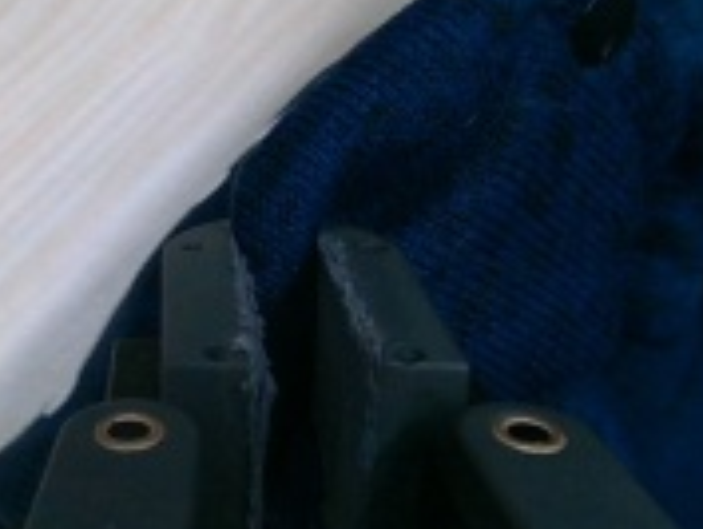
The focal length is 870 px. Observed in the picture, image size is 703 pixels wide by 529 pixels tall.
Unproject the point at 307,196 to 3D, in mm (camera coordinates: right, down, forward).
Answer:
(-5, -8, 101)

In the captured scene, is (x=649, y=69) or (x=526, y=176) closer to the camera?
(x=526, y=176)

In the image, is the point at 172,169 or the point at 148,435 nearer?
the point at 148,435

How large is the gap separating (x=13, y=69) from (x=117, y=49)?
0.105 ft

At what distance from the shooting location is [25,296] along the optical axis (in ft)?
0.693

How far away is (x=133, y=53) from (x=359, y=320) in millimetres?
198

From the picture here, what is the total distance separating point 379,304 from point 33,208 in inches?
6.48

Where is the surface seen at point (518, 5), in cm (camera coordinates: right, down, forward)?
(2.1, -3.4, 11.9)

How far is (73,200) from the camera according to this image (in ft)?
0.748

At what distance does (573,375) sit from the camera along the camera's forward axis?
123mm

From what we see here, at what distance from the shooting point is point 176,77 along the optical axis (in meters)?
0.256

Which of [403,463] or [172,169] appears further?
[172,169]

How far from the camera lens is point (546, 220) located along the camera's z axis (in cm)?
12.2

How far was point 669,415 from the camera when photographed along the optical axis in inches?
8.72

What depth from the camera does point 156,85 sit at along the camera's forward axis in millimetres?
253

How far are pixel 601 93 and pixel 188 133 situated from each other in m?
0.143

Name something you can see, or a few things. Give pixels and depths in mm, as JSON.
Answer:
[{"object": "small dark button", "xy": [605, 17], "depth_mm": 129}]

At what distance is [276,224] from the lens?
10.0 cm
